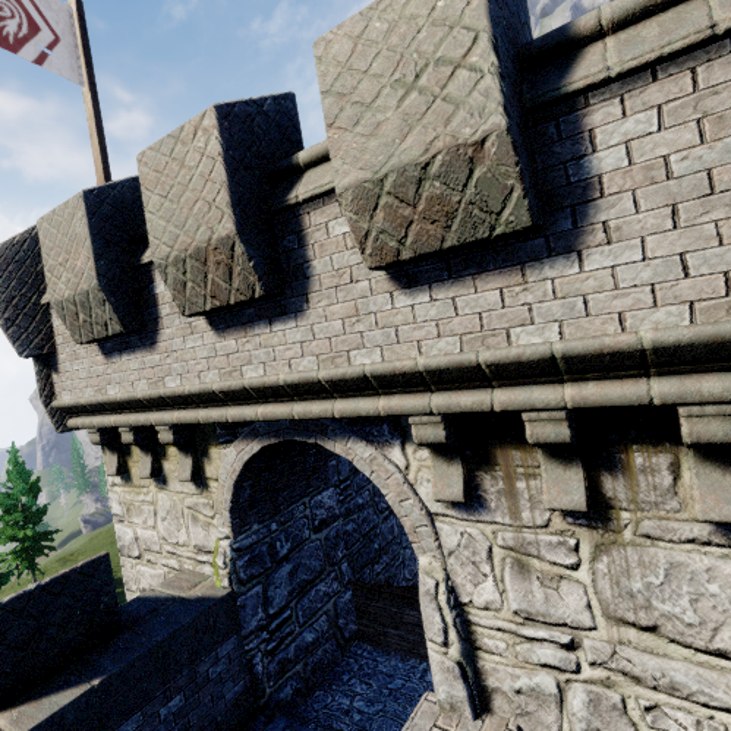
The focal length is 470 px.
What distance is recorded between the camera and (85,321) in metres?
6.20

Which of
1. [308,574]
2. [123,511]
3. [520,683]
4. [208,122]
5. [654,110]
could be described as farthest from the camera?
[123,511]

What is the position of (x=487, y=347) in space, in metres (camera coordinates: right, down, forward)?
(0.92, -0.15, 3.60)

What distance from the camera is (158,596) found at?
21.3 feet

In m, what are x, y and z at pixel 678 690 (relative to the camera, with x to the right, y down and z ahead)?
(2.33, 2.41, 3.71)

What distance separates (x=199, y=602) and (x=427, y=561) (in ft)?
10.7

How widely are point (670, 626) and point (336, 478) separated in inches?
304

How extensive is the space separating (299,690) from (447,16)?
830 centimetres

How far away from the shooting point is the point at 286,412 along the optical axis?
498 centimetres

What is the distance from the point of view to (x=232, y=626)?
6320 millimetres

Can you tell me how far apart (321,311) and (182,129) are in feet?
7.32

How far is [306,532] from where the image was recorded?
7.55 meters

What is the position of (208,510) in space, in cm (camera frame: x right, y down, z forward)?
(-221, 201, 669)

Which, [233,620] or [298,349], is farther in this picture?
[233,620]

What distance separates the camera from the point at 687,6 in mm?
2648

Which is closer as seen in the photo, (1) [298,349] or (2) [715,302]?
(2) [715,302]

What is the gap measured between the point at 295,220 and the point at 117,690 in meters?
5.20

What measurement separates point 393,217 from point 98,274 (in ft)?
13.5

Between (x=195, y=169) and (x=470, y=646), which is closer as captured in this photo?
(x=195, y=169)

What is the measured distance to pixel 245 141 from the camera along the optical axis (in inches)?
172

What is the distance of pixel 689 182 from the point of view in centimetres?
275

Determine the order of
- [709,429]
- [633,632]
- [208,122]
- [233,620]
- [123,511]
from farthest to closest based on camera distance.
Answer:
[123,511] > [233,620] > [208,122] > [633,632] > [709,429]

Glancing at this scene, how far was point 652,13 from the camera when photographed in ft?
9.04
